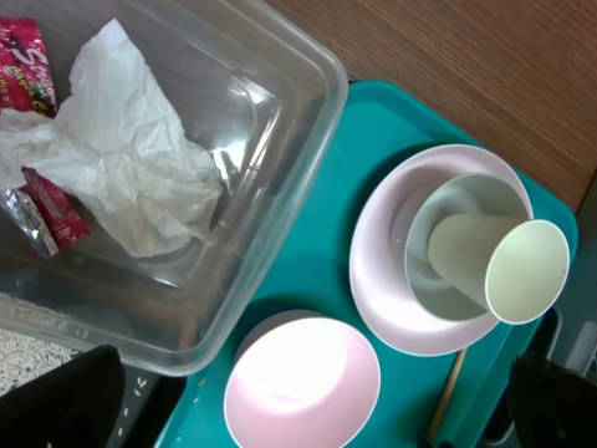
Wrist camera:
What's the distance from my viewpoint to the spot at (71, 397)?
about 3.1 inches
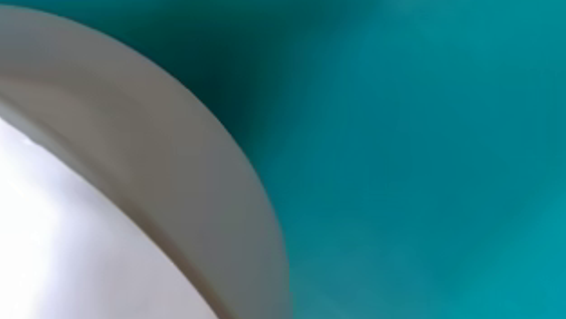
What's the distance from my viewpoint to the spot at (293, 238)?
about 7.0 inches
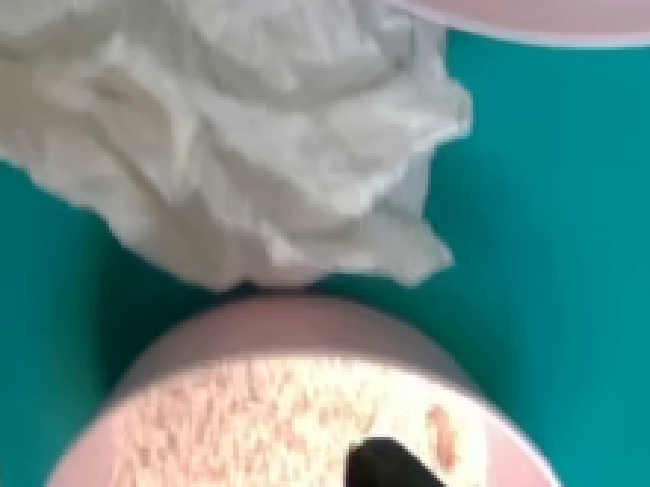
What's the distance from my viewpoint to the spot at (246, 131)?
about 7.6 inches
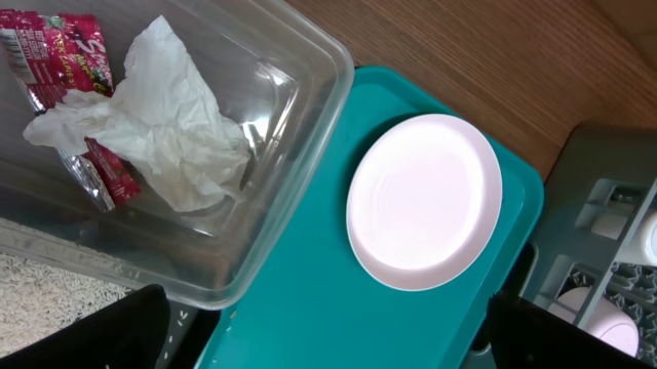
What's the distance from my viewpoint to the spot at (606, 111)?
about 17.1 inches
